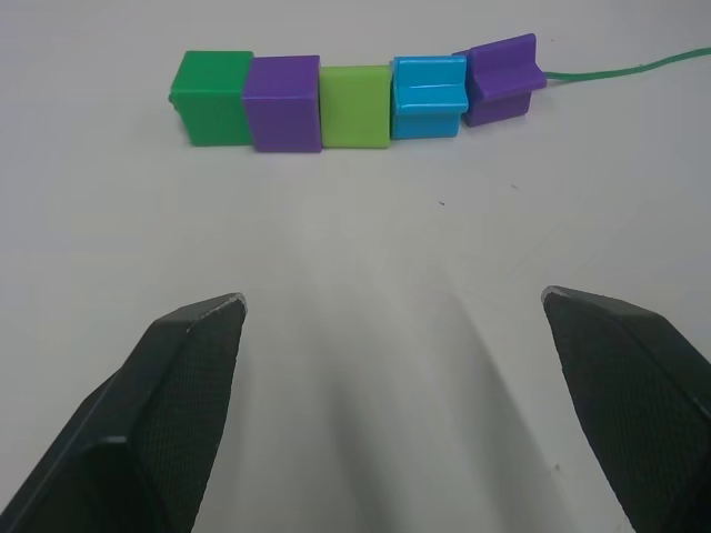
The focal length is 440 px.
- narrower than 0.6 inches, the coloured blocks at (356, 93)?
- no
